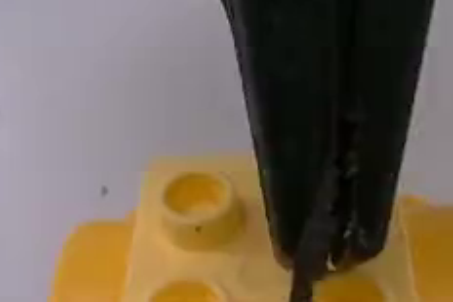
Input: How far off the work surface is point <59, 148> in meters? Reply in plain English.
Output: Its height is 0.00 metres.
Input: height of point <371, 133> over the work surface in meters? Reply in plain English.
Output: Its height is 0.06 metres.
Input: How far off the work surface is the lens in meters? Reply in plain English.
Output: It's 0.11 metres up.
